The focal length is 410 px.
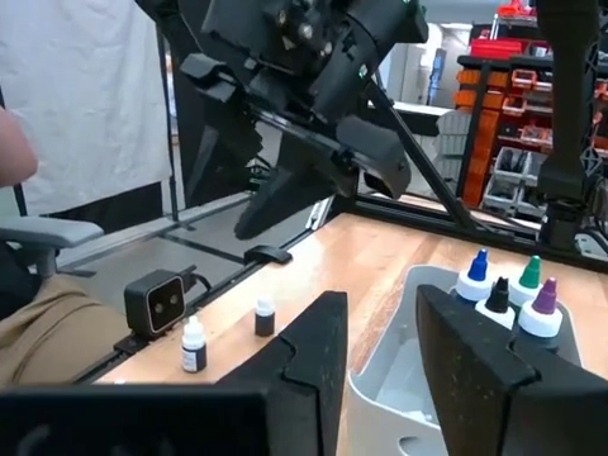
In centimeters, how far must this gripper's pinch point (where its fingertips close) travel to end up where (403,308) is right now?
28.0

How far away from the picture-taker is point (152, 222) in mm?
2629

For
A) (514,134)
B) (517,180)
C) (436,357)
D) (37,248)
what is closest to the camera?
(436,357)

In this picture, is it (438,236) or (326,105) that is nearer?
(326,105)

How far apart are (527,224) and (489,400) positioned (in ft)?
2.447

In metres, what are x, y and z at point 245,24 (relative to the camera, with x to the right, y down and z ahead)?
(-0.030, -0.107, 0.220)

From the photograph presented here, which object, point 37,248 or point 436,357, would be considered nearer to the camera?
point 436,357

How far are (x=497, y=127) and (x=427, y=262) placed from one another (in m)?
1.968

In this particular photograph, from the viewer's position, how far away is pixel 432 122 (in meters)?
2.633

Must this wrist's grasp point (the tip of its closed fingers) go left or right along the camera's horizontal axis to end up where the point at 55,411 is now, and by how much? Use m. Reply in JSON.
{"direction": "left", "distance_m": 0.043}

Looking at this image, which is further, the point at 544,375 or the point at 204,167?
the point at 204,167

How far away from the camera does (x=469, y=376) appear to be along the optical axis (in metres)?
0.070

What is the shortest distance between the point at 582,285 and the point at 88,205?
224.3cm

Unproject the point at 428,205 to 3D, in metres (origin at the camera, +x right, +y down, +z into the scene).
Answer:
(0.234, -0.042, 0.753)

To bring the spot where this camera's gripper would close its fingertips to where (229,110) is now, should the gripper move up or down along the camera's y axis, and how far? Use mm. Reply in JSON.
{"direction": "up", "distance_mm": 97}

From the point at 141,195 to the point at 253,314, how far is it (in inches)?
89.32

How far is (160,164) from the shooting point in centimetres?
253.1

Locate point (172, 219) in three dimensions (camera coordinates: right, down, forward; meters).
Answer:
(-0.837, -0.053, 2.752)

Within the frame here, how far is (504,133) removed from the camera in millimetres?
2187

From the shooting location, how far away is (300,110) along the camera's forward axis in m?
0.255

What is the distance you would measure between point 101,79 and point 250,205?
2.177 m

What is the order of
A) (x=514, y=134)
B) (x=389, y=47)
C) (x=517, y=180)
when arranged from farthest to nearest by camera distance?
1. (x=514, y=134)
2. (x=517, y=180)
3. (x=389, y=47)

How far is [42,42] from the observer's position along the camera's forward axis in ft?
5.980

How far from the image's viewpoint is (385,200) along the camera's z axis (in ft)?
2.463

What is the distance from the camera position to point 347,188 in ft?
0.859

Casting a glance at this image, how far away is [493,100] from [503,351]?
97.67 inches

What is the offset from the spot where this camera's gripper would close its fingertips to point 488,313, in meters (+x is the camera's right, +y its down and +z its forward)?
(0.108, 0.041, 0.169)
